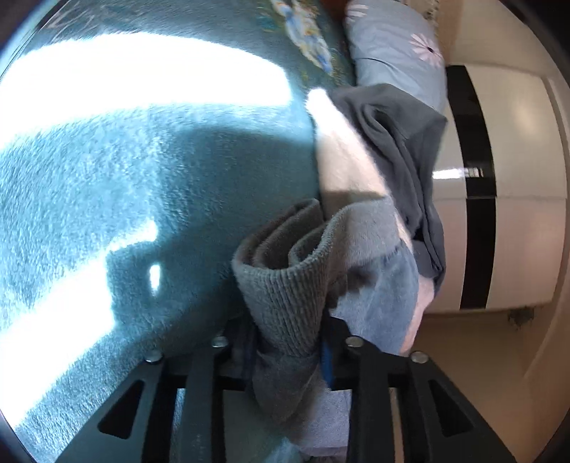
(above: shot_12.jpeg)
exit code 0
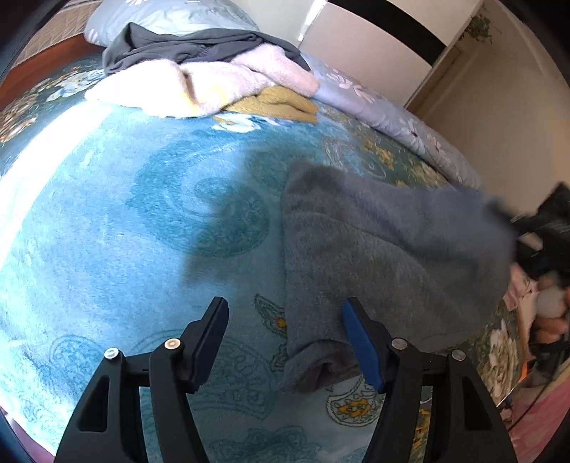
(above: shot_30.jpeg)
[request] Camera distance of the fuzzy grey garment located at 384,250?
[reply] 16.2 centimeters
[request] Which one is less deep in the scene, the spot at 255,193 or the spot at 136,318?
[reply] the spot at 136,318
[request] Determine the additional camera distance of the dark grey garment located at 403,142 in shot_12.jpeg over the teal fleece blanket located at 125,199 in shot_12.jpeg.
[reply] 13.4 centimeters
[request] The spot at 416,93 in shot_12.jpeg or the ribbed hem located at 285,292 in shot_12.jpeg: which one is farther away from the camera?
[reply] the spot at 416,93 in shot_12.jpeg
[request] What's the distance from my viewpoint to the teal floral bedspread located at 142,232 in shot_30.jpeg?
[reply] 15.7 centimeters
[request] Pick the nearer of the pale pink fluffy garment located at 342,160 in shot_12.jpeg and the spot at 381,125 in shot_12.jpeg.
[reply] the pale pink fluffy garment located at 342,160 in shot_12.jpeg
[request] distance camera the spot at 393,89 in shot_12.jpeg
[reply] 17.0 centimeters
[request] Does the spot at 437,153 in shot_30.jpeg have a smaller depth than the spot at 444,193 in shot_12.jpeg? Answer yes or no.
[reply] yes
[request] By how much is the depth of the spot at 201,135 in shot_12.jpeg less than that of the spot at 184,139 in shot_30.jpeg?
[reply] 15.6 centimeters
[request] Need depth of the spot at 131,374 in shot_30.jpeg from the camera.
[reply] 5.6 centimeters
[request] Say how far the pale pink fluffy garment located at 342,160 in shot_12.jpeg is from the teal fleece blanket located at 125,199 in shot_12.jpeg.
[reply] 15.2 centimeters
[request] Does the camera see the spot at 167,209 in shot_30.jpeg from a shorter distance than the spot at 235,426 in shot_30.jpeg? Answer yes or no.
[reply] no
